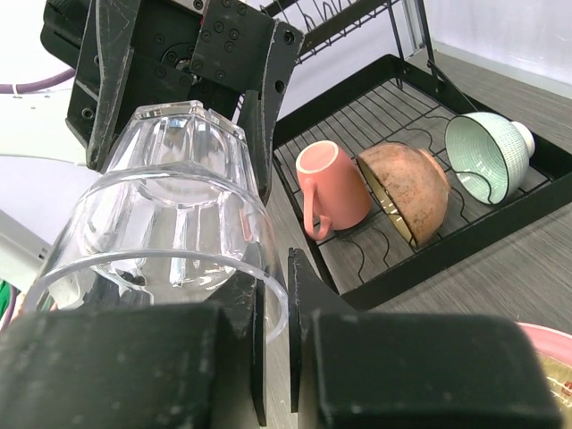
**Determine the 3D coordinates of the pink mug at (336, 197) in the camera frame, defined as x right, y forward, z up, and express them in cm.**
(6.2, 44.0, 2.1)

